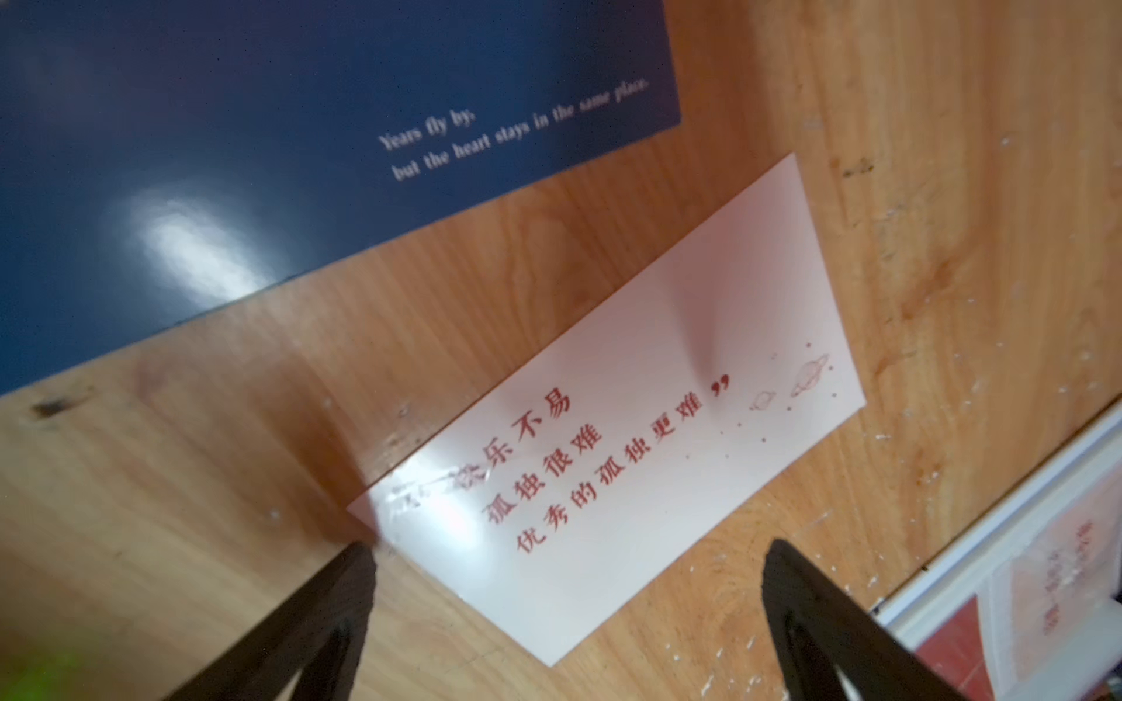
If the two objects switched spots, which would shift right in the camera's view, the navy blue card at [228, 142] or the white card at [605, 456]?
The navy blue card.
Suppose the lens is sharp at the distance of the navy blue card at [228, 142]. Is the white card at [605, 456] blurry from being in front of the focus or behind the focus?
Behind the focus.
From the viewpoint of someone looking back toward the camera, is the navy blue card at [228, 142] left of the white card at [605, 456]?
No.
